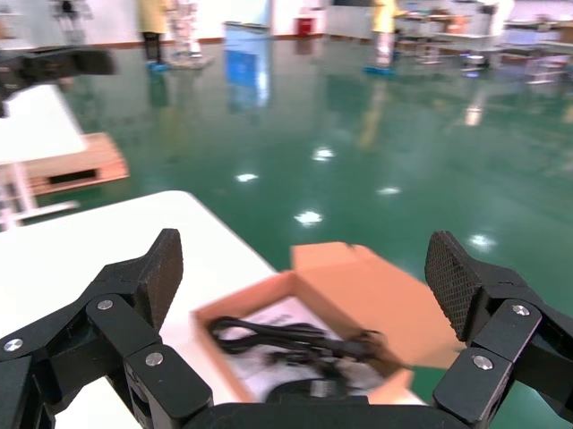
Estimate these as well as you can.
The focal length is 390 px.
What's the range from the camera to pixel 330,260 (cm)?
roughly 66 cm
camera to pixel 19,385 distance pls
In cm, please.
roughly 7 cm
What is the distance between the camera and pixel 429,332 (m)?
roughly 0.53 m
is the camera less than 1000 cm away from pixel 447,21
yep
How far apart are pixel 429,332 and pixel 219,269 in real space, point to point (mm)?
roughly 367 mm
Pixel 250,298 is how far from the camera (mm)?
roughly 583 mm
